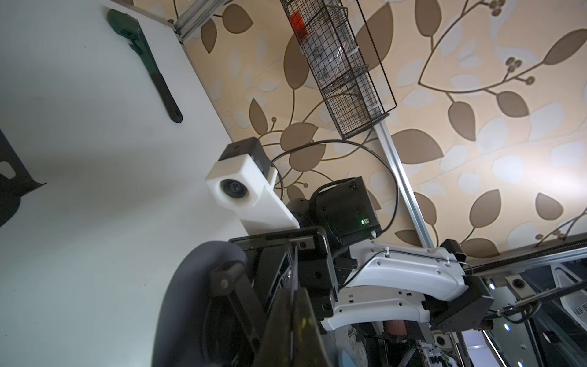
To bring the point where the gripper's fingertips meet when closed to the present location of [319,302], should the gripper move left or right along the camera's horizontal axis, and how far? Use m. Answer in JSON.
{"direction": "right", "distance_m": 0.023}

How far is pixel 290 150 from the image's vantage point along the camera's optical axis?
692 millimetres

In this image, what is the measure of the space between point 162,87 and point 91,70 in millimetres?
121

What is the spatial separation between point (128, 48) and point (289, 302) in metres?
0.58

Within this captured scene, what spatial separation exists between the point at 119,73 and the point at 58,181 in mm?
234

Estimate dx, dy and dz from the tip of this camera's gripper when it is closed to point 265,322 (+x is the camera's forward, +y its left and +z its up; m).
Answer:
(0.032, 0.017, -0.031)

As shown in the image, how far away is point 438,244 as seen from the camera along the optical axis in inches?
25.43

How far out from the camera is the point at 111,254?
279mm

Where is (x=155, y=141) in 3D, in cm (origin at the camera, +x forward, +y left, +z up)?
(40.3, 27.1, 7.6)

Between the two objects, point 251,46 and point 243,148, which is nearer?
point 243,148

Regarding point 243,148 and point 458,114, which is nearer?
point 243,148

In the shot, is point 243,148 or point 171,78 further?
point 171,78

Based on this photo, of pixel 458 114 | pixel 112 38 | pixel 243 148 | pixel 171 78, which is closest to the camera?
pixel 243 148

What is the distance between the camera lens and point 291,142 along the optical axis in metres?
0.68

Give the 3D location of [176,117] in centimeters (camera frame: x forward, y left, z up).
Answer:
(45.7, 25.9, 13.7)

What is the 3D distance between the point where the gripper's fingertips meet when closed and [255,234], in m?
0.11

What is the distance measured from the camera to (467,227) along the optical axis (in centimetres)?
61.1

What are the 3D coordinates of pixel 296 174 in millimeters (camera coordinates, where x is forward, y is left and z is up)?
(713, -13, 27)

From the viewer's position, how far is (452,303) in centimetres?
31.3

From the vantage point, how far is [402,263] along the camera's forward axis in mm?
296

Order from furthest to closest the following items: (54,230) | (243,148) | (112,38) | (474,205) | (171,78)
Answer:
(474,205) → (171,78) → (112,38) → (54,230) → (243,148)

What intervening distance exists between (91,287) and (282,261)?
26.1 centimetres

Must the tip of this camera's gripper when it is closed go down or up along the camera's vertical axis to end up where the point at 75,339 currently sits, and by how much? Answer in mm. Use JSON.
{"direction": "down", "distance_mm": 107}

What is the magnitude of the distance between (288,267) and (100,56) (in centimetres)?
48.8

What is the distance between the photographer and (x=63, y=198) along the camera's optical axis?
10.18 inches

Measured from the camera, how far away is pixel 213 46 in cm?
65.8

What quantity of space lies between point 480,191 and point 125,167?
83.9 cm
